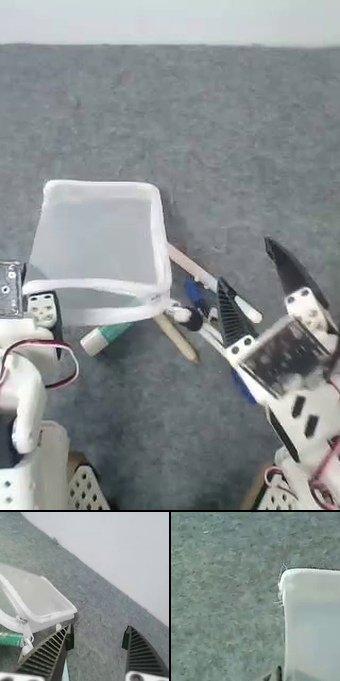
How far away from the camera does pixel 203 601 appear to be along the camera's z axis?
31.2 centimetres

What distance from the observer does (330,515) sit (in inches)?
14.52

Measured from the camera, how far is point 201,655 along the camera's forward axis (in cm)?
27.6

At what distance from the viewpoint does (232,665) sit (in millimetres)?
267

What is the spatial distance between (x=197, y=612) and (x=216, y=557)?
2.55 inches

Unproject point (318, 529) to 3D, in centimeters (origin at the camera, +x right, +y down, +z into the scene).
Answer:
(6.2, -6.7, 35.9)

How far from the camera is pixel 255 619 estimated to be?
29.2 cm

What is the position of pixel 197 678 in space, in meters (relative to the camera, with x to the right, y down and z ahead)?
(-0.040, 0.058, 0.263)

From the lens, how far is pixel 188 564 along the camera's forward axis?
345mm

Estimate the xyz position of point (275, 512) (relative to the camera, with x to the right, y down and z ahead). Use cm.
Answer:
(2.2, -8.7, 38.3)

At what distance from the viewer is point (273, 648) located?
271mm

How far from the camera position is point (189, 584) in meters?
0.33

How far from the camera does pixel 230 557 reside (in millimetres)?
344
